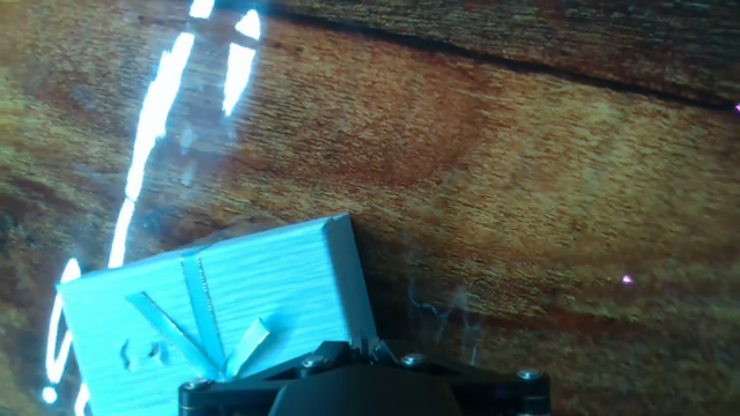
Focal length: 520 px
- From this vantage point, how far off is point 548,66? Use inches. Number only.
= 11.8
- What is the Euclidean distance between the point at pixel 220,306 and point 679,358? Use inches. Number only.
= 10.2
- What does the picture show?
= A light blue box with a ribbon lies on a shiny brown wooden surface, with a black gripper at the bottom edge.
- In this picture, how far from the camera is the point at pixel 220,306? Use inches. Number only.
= 10.6
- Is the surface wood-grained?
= Yes, it has wood grain.
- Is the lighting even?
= No, there are bright white glare streaks on the left side.
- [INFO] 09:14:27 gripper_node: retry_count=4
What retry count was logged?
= The logged retry count is 4.
